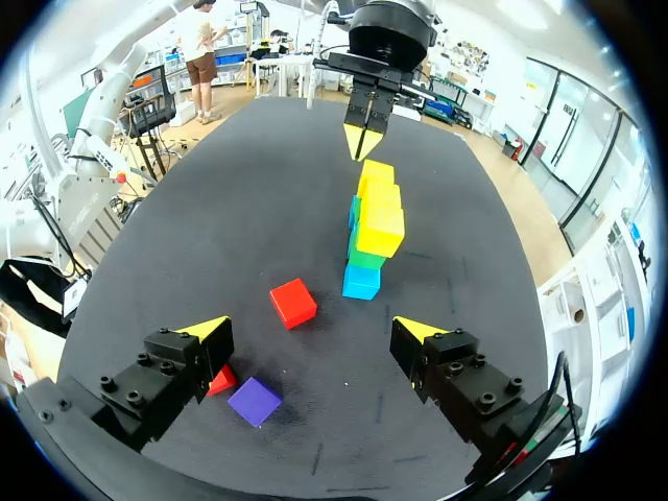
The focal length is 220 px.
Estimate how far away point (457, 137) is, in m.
0.548
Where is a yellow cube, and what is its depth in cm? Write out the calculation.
Position in the image: (381, 219)
Opposite edges: (379, 255), (384, 203)
Apparent span = √((384 − 379)² + (255 − 203)²) = 52 px
Actual span ≈ 4.1 cm
Depth = focal length × actual span / apparent span = 220 × 4.1 / 52 = 17.3 cm
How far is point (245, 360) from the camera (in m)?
0.168
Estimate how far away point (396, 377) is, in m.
0.166
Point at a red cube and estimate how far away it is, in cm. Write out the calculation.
Position in the image: (295, 307)
Opposite edges: (276, 311), (310, 294)
Apparent span = √((310 − 276)² + (311 − 294)²) = 38 px
Actual span ≈ 3.1 cm
Depth = focal length × actual span / apparent span = 220 × 3.1 / 38 = 17.9 cm
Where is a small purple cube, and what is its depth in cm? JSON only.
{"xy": [254, 401], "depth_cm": 12.4}
